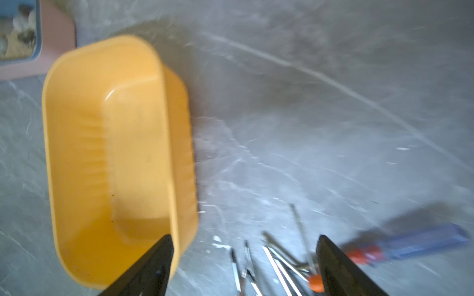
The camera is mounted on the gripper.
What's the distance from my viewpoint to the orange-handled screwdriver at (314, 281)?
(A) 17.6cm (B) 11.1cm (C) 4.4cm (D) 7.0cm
(A) 17.6cm

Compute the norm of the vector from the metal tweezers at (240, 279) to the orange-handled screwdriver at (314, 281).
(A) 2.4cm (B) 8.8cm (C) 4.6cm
(B) 8.8cm

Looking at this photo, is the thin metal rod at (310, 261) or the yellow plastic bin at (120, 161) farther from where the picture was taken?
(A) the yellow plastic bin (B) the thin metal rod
(A) the yellow plastic bin

